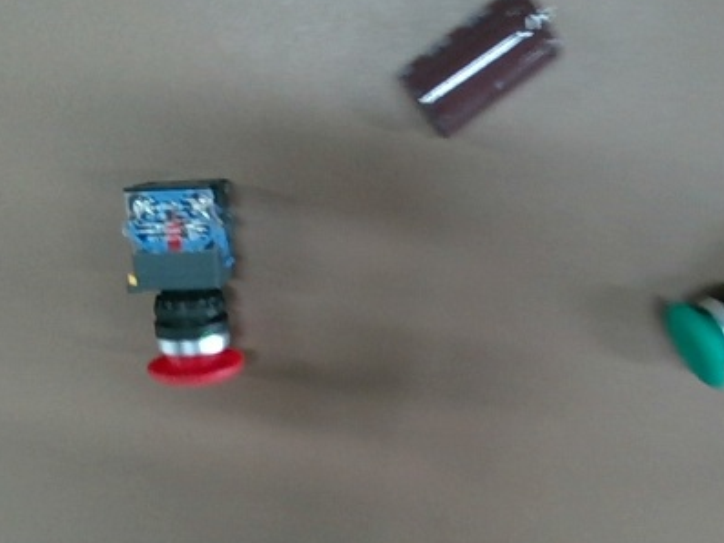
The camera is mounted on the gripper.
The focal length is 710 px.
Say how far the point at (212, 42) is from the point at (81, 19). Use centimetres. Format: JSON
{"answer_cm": 5.0}
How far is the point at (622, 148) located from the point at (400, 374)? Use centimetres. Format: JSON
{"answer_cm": 13.0}
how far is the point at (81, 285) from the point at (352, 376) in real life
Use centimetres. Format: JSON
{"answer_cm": 12.2}
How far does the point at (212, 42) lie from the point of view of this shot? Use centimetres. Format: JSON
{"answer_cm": 27.3}
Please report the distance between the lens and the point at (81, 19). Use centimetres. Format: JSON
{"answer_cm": 27.2}
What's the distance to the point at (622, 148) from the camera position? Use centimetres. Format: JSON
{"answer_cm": 27.8}
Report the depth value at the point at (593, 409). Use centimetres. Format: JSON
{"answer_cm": 30.8}
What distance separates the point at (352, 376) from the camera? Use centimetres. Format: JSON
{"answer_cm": 30.8}
